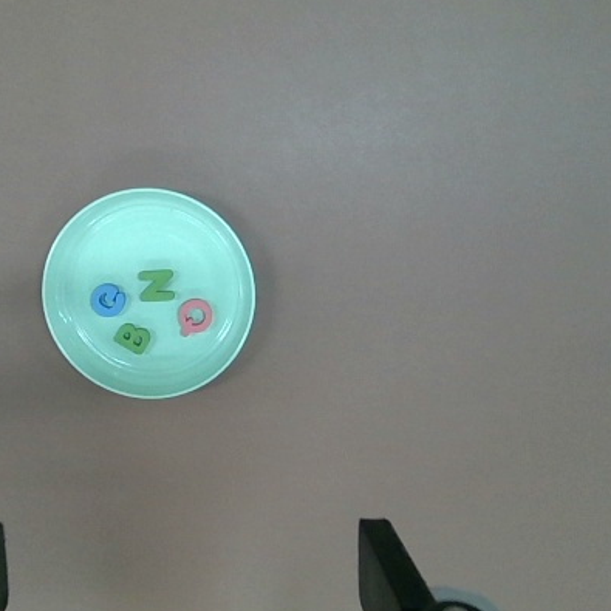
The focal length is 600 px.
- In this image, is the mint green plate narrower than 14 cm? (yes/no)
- No
